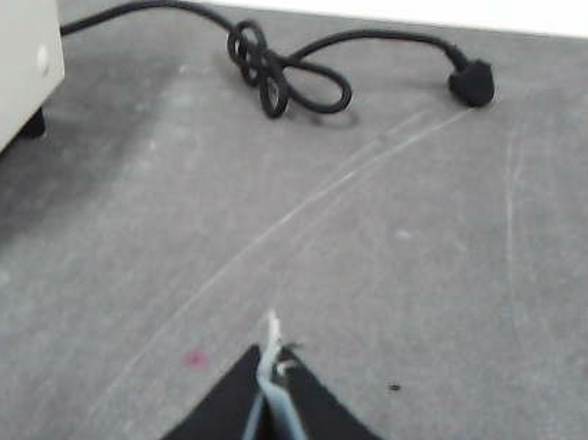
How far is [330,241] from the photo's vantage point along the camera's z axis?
1.210 ft

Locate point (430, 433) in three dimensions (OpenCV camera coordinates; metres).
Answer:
(0.056, 0.087, 0.264)

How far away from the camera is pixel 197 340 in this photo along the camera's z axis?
296 millimetres

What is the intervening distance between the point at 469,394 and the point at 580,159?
0.862ft

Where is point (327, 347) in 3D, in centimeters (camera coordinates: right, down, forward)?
(1.6, 5.9, 29.9)

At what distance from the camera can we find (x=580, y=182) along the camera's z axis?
1.472 ft

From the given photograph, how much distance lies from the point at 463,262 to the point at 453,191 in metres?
0.078

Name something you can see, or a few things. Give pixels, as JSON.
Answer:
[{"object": "cord", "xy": [297, 66]}]

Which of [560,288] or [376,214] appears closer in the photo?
[560,288]

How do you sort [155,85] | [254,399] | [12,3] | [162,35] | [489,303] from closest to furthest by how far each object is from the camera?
[254,399] → [489,303] → [12,3] → [155,85] → [162,35]

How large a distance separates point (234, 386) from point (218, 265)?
9.38 inches

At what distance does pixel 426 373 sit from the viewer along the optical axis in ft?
0.956

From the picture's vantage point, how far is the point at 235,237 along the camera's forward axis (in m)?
0.365

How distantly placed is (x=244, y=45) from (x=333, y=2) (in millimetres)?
232

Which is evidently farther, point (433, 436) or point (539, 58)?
point (539, 58)

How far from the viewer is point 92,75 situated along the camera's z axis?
0.532 m

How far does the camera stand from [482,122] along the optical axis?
51.8 centimetres

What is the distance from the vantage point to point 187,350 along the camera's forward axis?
0.290m
